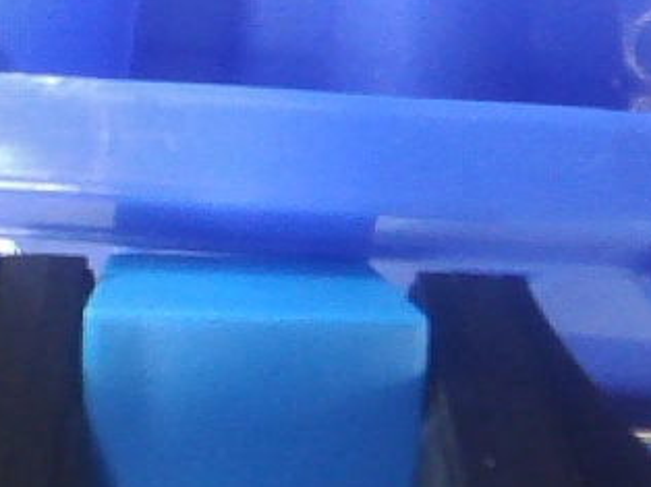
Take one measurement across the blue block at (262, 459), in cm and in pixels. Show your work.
Actual size ≈ 3.2 cm
Endpoints: (89, 456), (415, 462)
Size in pixels = √((415 - 89)² + (462 - 456)²) = 326 px
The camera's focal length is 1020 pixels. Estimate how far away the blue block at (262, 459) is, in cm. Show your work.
Depth = focal length · actual size / size in pixels = 1020 · 3.2 / 326 = 10.0 cm
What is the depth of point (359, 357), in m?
0.099
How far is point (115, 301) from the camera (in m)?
0.100
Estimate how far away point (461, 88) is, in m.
0.318
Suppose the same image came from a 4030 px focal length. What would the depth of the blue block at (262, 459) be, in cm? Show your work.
Depth = focal length · actual size / size in pixels = 4030 · 3.2 / 326 = 39.6 cm
